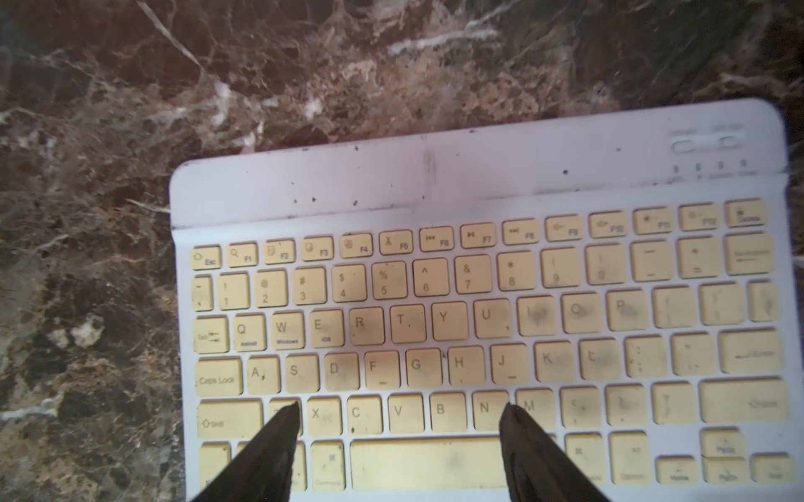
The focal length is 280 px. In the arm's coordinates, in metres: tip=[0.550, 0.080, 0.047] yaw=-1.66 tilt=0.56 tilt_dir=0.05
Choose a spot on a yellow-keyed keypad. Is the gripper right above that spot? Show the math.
Yellow-keyed keypad: at (478, 312)
Going straight down, the gripper lands at: (404, 395)
Gap right in the image ≈ 0.030 m
Gap up in the image ≈ 0.032 m
Image right, in the arm's axes = (cos(yaw), sin(yaw)) = (cos(-1.66), sin(-1.66)) = (-0.089, -0.996)
Image up, in the arm's axes = (-sin(yaw), cos(yaw)) = (0.996, -0.089)
Move = gap right × image right + gap up × image up = 0.030 × (-0.089, -0.996) + 0.032 × (0.996, -0.089) = (0.029, -0.033) m
Target = tip + move = (0.550, 0.080) + (0.029, -0.033) = (0.579, 0.047) m
Distance to move = √(0.029² + (-0.033)²) = 0.044 m
Lined up (within 0.02 m)? 0.044 ≥ 0.02, so no
